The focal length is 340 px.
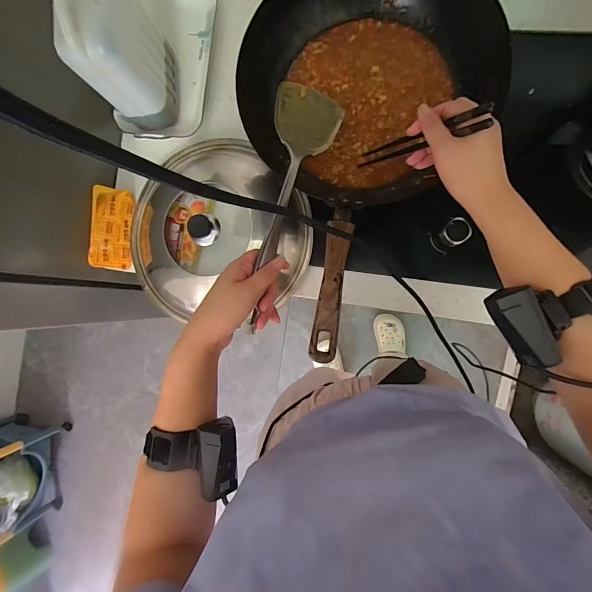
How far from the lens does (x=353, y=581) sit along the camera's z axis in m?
0.201

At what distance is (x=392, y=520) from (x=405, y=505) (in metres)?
0.015

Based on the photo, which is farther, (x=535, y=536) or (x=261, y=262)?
(x=261, y=262)

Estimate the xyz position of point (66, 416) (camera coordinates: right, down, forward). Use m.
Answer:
(-1.298, 0.679, 1.895)

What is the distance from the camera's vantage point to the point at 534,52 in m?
0.544

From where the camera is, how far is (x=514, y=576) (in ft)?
0.605

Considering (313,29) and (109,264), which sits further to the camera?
(109,264)

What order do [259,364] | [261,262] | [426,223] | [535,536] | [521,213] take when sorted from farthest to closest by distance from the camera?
[259,364]
[426,223]
[261,262]
[521,213]
[535,536]

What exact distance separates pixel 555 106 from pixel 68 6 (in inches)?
29.29

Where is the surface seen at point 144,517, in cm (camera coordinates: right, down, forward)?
(-13.7, 20.1, 30.5)

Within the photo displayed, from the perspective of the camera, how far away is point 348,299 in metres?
0.595

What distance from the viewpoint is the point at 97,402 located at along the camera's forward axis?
1.706 m

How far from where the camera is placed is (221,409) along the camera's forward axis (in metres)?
1.446

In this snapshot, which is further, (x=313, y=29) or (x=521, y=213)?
(x=313, y=29)

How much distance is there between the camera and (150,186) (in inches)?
25.86

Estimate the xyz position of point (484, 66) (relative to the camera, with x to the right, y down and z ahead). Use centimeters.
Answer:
(24.8, -30.1, 44.0)

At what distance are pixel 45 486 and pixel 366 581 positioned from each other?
205.7 cm

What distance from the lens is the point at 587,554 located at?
181mm

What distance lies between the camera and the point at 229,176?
2.311ft

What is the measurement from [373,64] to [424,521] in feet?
1.858

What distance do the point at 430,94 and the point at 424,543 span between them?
0.541 metres

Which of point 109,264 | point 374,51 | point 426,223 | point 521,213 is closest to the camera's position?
point 521,213

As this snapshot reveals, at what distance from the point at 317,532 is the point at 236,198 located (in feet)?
0.756
